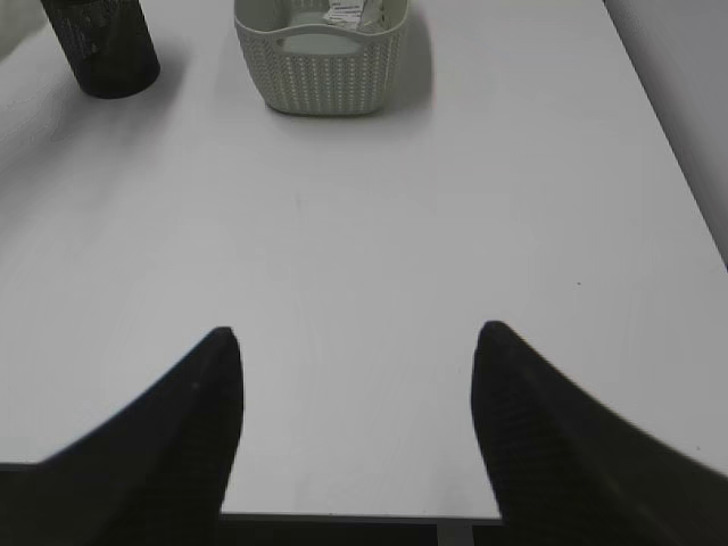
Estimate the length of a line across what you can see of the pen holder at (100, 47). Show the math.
True span ≈ 7.5 cm
Edges: (65, 55), (147, 27)
Span in pixels = √((147 − 65)² + (55 − 27)²) = 87 px
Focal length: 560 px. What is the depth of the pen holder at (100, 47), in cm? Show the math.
Distance from the camera = focal length × true span ÷ span in pixels = 560 × 7.5 ÷ 87 = 48.3 cm
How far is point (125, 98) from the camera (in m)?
0.527
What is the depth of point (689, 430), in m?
0.333
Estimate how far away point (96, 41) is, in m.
0.489
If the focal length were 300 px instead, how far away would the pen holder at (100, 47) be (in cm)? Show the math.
Distance from the camera = focal length × true span ÷ span in pixels = 300 × 7.5 ÷ 87 = 25.9 cm
